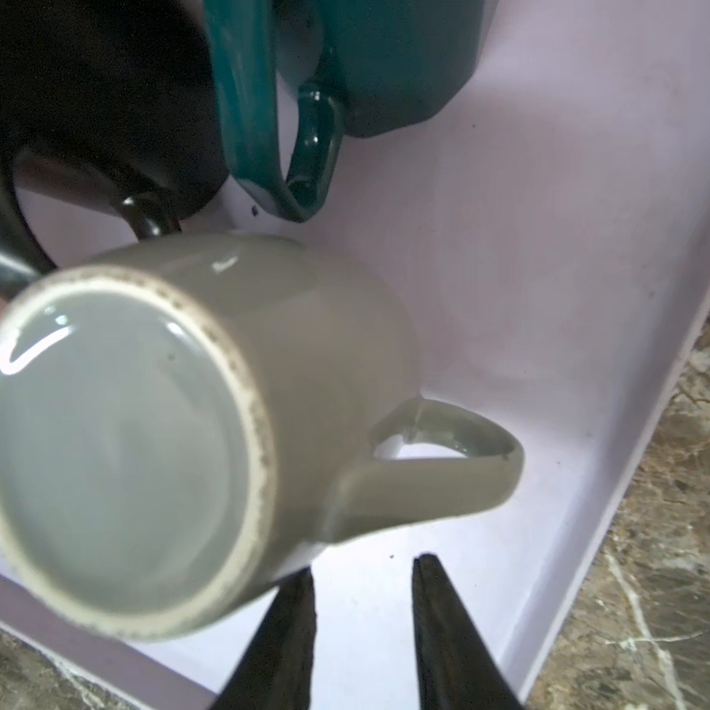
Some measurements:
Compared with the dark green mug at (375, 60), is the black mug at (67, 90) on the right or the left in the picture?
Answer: left
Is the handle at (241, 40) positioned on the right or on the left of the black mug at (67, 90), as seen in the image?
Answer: right
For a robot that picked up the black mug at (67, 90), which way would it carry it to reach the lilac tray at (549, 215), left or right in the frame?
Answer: right
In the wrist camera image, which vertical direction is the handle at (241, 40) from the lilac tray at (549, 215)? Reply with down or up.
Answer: up
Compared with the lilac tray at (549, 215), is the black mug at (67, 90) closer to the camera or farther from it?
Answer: closer
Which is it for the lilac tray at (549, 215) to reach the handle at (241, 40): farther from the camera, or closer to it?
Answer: closer
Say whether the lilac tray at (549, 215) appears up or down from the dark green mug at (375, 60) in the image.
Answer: down
